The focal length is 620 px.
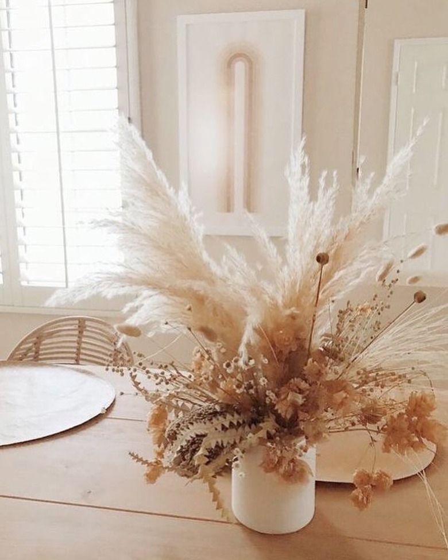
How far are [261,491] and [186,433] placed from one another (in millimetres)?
180

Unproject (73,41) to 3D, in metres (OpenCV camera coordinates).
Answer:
(-0.64, -1.01, 2.62)

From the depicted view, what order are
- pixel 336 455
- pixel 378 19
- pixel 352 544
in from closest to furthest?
pixel 352 544
pixel 336 455
pixel 378 19

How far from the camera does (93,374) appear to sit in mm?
1741

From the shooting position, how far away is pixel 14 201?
9.27 ft

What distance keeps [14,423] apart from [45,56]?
5.90 feet

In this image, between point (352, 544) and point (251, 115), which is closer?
point (352, 544)

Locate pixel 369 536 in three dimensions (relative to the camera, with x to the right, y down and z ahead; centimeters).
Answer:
(24, 43, 103)

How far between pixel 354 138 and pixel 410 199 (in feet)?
1.13

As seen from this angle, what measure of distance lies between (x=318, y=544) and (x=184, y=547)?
8.6 inches

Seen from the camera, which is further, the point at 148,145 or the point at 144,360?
the point at 148,145

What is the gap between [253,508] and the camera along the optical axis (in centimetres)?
103

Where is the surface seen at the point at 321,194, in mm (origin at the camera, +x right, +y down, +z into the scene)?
(150, -131, 952)

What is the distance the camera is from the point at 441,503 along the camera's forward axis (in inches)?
44.4

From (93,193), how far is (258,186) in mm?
732

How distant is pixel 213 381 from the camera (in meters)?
1.00

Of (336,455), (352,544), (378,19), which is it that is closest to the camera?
(352,544)

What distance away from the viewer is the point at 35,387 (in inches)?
65.2

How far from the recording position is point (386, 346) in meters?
0.95

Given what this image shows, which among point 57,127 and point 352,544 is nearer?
point 352,544

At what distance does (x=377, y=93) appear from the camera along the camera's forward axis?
96.8 inches

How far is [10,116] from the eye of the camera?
2.74 m

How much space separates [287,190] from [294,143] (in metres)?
0.20
